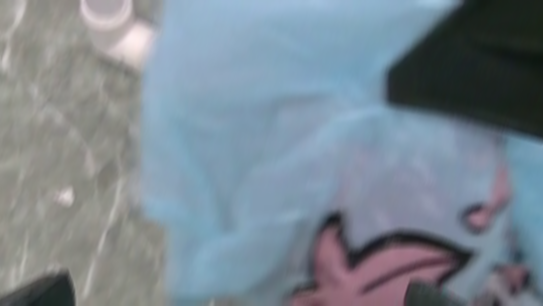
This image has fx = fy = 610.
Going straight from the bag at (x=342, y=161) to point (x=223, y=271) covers 2.5 in.
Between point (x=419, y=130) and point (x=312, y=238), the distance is 2.2 in.
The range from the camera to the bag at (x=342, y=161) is 8.3 in.
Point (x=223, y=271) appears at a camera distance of 9.1 in.
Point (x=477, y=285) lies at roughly 8.8 in from the camera.
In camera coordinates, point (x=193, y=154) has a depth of 9.0 in.
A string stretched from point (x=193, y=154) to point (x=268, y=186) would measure 1.2 in.
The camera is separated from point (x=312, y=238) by 8.7 in.
